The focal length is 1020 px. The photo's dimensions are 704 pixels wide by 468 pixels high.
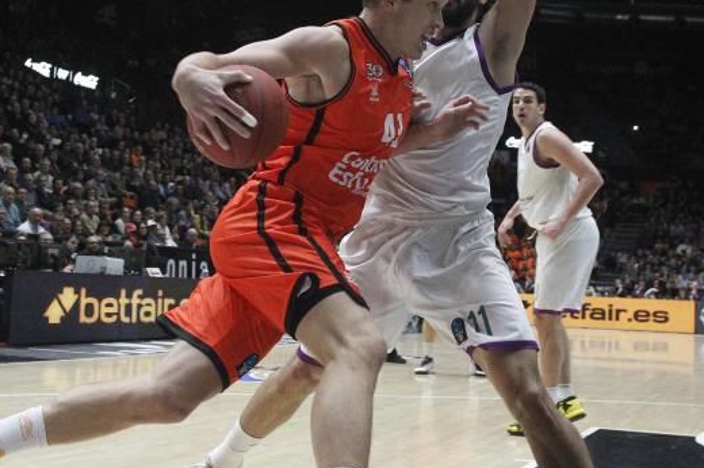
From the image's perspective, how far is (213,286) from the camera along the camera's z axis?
309 centimetres

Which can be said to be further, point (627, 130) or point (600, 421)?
point (627, 130)

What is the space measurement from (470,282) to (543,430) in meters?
0.55

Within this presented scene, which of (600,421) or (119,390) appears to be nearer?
(119,390)

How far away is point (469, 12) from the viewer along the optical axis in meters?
3.54

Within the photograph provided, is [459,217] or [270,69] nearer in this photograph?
[270,69]

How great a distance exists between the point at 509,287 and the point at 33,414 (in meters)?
1.55

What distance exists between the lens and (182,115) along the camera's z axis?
25964 mm

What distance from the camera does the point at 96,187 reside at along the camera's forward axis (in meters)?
17.8

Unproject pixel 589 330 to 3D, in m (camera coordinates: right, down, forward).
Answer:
(5.17, 2.10, 22.20)

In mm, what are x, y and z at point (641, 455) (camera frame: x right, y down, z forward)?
(1516, 1158, 5378)

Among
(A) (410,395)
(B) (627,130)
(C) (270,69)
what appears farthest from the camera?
(B) (627,130)

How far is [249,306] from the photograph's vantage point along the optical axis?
3.01 meters

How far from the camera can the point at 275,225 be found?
2.90 m

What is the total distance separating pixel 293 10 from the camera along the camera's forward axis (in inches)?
1153

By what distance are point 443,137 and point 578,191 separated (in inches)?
115

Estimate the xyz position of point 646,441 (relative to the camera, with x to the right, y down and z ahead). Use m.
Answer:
(1.69, 1.19, 5.86)

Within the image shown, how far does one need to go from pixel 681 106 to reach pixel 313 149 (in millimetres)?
34321

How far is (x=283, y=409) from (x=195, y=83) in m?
1.60

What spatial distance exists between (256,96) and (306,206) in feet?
1.89

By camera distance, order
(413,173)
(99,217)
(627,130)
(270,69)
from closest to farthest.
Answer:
1. (270,69)
2. (413,173)
3. (99,217)
4. (627,130)

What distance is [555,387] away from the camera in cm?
627

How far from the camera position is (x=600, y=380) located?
33.1 ft
